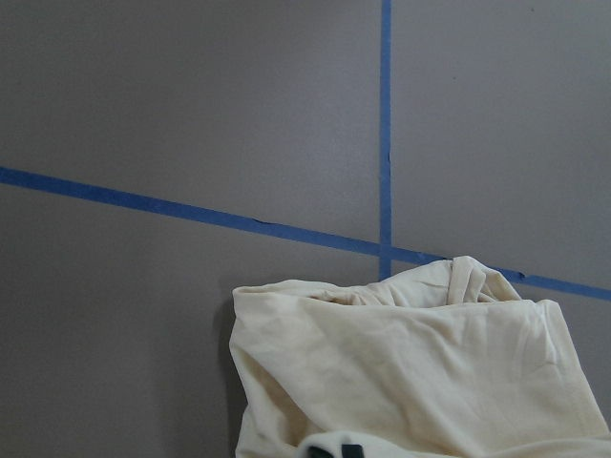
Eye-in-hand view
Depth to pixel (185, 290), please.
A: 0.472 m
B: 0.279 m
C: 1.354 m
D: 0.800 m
B
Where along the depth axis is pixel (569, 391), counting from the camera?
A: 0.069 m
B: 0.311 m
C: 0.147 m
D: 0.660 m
B
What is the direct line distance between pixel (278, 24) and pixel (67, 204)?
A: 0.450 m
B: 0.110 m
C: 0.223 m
C
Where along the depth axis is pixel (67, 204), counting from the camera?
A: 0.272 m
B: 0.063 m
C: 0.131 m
A
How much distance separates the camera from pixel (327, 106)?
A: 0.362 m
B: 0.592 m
A
